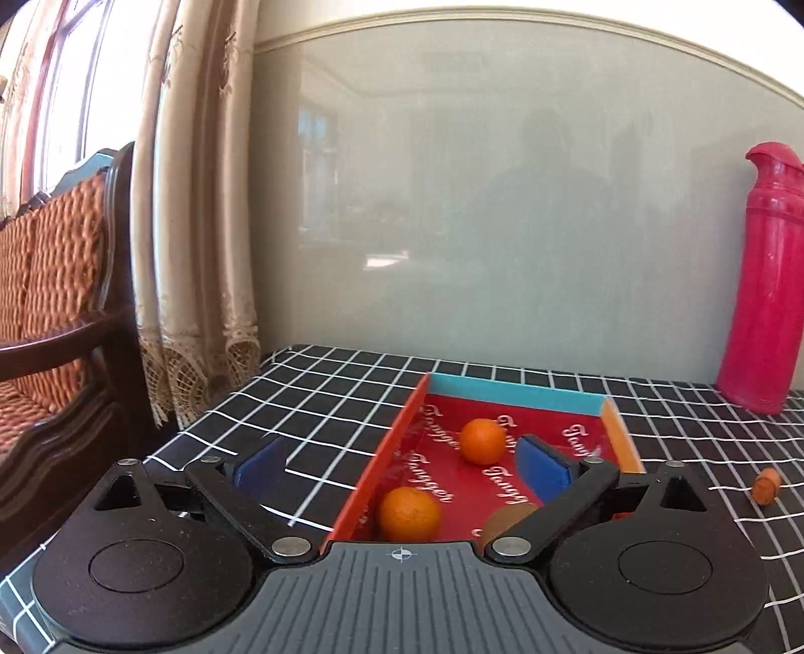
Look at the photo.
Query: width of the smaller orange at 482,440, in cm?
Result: about 3.8 cm
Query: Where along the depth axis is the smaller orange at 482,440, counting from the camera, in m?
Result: about 0.287 m
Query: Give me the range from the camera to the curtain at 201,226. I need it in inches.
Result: about 20.0 in
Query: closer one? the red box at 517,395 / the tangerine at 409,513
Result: the tangerine
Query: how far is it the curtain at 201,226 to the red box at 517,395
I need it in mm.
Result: about 513 mm
